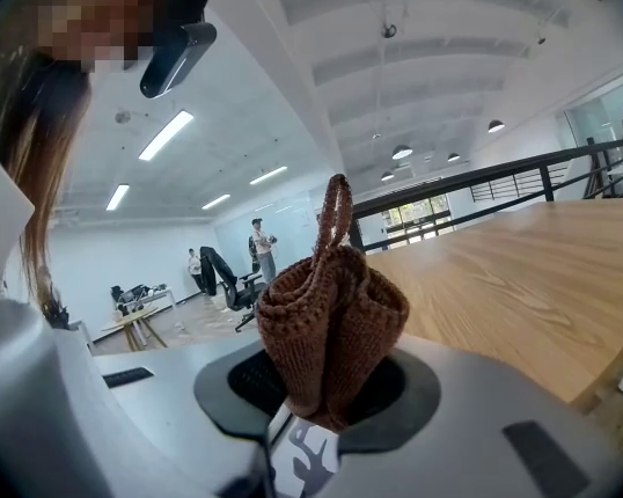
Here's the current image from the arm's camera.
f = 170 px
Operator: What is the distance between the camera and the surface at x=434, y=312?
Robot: around 27 centimeters
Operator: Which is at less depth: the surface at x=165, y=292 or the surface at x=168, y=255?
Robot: the surface at x=165, y=292
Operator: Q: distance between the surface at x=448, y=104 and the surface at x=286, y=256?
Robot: around 758 centimeters
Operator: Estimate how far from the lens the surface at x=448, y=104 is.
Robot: around 338 centimeters
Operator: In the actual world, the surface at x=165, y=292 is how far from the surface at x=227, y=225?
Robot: around 502 centimeters
